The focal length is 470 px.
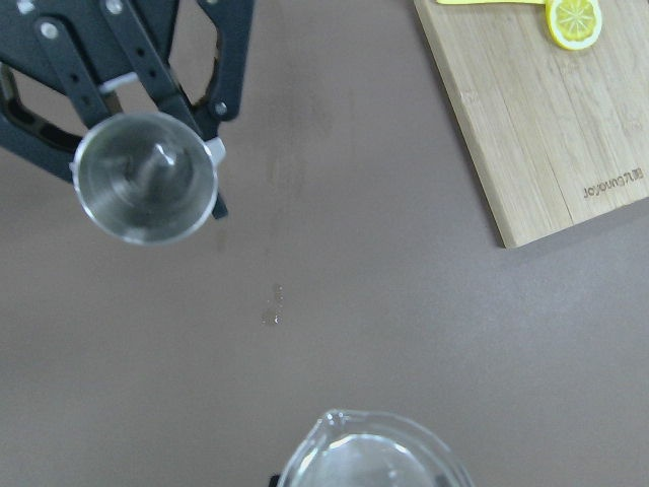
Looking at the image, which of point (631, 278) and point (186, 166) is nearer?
point (186, 166)

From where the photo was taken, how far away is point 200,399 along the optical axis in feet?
1.226

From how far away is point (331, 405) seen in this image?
0.392 metres

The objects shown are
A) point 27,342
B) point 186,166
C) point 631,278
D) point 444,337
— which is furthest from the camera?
point 631,278

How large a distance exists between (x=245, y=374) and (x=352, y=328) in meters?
0.096

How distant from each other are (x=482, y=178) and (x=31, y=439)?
42.6cm

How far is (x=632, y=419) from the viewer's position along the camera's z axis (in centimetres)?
44.1

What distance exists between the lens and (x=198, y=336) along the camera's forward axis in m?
0.378

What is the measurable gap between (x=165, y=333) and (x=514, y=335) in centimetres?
30.5

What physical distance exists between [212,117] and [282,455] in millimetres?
293

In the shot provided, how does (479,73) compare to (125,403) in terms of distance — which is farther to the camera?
(479,73)

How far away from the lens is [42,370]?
0.355 metres

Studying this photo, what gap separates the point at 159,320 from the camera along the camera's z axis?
37.4 cm

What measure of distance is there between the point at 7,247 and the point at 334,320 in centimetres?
26.3

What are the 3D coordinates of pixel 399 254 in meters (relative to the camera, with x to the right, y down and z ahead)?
(0.065, 0.011, 0.416)

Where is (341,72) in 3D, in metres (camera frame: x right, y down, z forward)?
(0.014, -0.153, 0.424)

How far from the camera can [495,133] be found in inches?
16.80

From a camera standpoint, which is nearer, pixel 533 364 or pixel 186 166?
pixel 186 166

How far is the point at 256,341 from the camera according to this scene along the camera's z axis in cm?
38.6

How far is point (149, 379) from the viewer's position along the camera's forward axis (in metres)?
0.368

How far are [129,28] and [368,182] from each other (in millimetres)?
273

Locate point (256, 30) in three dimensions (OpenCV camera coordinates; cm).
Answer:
(-6.1, -18.6, 41.4)

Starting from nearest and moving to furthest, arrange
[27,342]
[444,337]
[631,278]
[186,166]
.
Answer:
[186,166] < [27,342] < [444,337] < [631,278]
